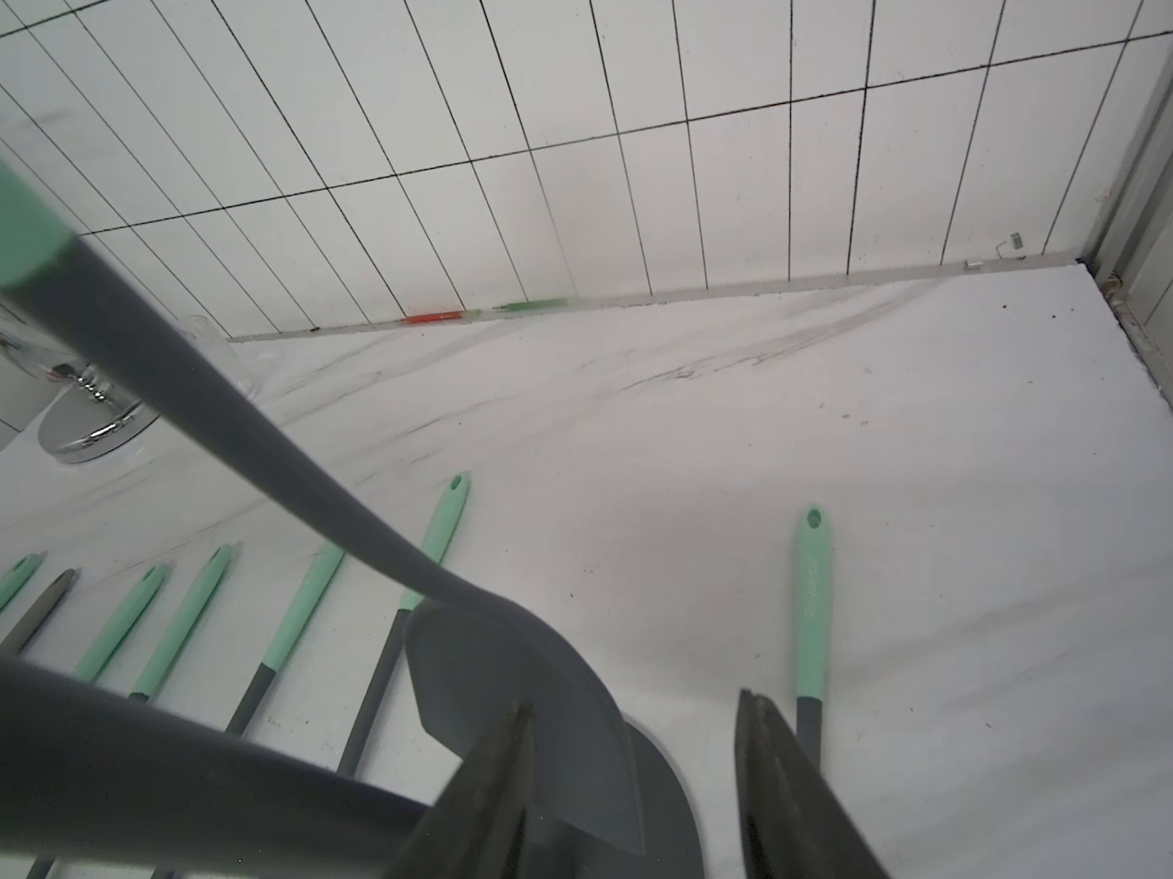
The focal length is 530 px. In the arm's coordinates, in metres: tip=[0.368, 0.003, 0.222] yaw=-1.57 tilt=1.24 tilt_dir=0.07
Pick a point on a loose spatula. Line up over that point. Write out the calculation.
Loose spatula: pixel (811, 584)
Where the gripper would land: (717, 876)
Offset right in the image ≈ 0.068 m
Offset up in the image ≈ 0.123 m
Image right, in the arm's axes = (cos(yaw), sin(yaw)) = (cos(-1.57), sin(-1.57)) = (0.001, -1.000)
Image up, in the arm's axes = (-sin(yaw), cos(yaw)) = (1.000, 0.001)
Move = offset right × image right + offset up × image up = 0.068 × (0.001, -1.000) + 0.123 × (1.000, 0.001) = (0.123, -0.068) m
Target = tip + move = (0.368, 0.003) + (0.123, -0.068) = (0.491, -0.065) m
Distance to move = √(0.123² + (-0.068)²) = 0.141 m
Lined up before the move (within 0.02 m)? 0.141 ≥ 0.02, so no
